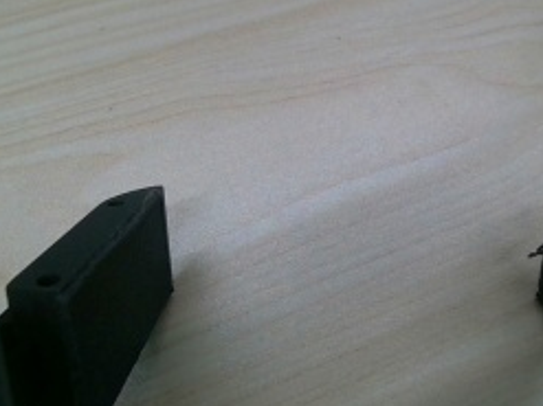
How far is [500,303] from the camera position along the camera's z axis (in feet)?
0.32

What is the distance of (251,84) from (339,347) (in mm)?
74

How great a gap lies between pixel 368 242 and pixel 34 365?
0.07 meters

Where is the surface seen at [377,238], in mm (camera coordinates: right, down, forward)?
(24, 8, 108)

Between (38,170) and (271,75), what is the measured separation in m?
0.07

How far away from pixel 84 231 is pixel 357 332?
5.7 cm

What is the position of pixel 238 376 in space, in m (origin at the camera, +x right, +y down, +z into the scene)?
(-0.006, 0.035, 0.098)

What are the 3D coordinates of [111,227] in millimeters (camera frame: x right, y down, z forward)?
(-25, 4, 79)

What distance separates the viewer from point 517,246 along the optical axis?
0.10m

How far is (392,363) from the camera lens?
9.6cm

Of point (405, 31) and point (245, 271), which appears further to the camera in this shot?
point (405, 31)

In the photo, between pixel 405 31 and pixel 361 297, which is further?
pixel 405 31

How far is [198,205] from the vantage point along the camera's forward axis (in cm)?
11.6

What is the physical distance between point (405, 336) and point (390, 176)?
3.8 cm

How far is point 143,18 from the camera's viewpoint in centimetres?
14.7

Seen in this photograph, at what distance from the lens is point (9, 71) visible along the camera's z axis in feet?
0.46

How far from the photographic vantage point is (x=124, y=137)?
5.02 inches

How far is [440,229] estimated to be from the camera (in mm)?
108

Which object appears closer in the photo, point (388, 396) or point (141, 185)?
point (388, 396)

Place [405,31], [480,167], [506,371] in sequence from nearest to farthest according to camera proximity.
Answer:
1. [506,371]
2. [480,167]
3. [405,31]

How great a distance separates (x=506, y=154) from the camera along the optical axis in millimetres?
115

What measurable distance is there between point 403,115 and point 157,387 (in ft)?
0.28

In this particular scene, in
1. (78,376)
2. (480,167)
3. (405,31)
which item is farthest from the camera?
(405,31)
